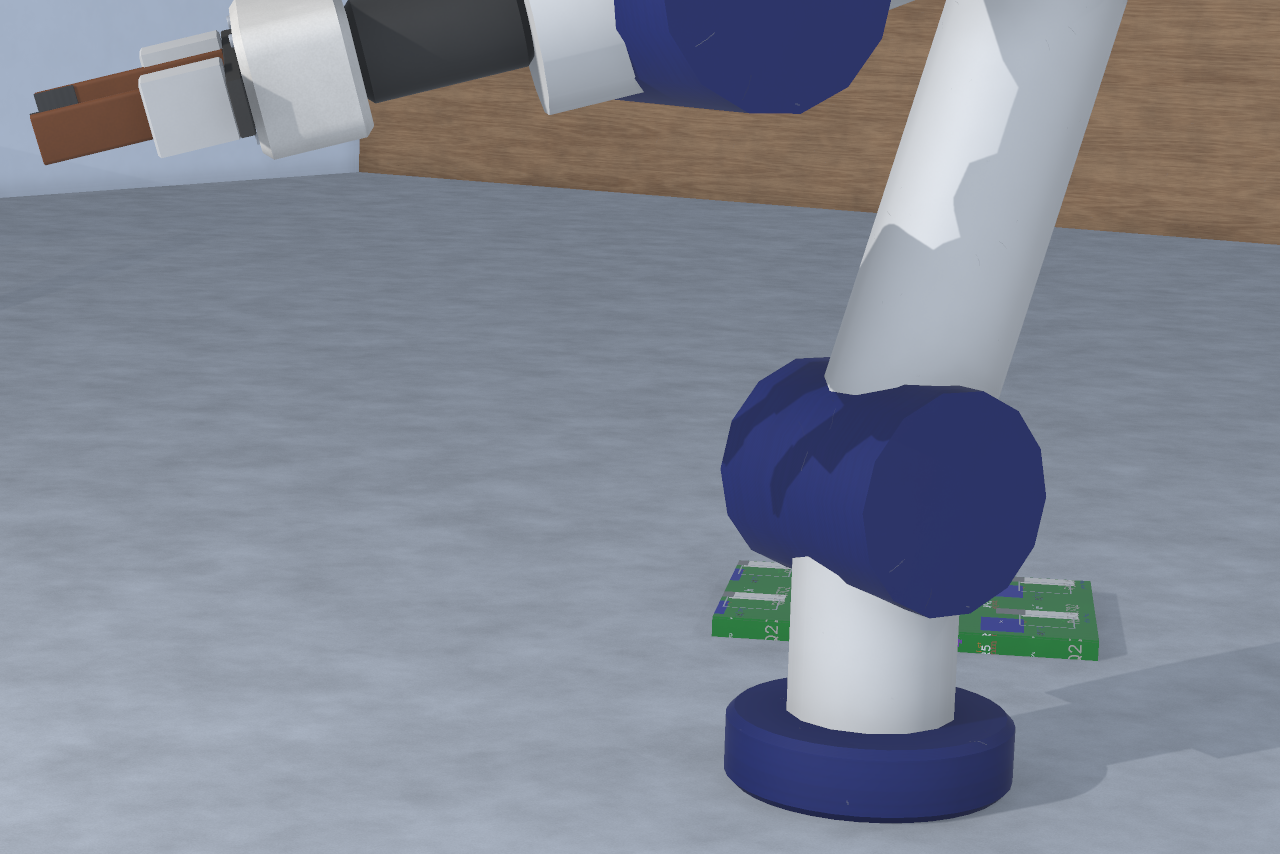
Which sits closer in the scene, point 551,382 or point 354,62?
point 354,62

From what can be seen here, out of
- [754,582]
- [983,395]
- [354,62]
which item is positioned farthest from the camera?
[754,582]

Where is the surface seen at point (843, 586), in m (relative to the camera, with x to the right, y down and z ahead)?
(0.095, 0.074, 1.176)

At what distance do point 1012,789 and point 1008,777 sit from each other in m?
0.021

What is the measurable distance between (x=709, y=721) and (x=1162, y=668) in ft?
0.968

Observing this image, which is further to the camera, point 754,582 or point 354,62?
point 754,582

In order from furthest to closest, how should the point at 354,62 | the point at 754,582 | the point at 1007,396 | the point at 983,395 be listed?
the point at 1007,396 → the point at 754,582 → the point at 983,395 → the point at 354,62

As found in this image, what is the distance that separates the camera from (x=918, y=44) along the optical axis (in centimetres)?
435.4

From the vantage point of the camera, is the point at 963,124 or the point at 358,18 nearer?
the point at 358,18

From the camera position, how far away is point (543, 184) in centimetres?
480.5

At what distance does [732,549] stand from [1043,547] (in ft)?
0.725

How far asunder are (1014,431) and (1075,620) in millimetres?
369

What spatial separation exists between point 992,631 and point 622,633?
0.217 metres

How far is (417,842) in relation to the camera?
1.120 meters

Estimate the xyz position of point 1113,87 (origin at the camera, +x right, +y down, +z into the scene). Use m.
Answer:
(0.782, -0.561, 4.177)

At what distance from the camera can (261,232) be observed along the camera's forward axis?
3.784 metres

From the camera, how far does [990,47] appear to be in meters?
1.171

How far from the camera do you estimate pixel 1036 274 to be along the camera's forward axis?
119.6cm

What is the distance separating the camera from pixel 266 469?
6.433 feet

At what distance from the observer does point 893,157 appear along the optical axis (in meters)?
4.407

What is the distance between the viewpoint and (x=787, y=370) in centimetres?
122.8

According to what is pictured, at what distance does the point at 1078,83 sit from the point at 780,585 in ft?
1.602

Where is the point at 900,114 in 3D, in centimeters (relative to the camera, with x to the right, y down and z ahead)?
(45.2, -54.3, 438.9)
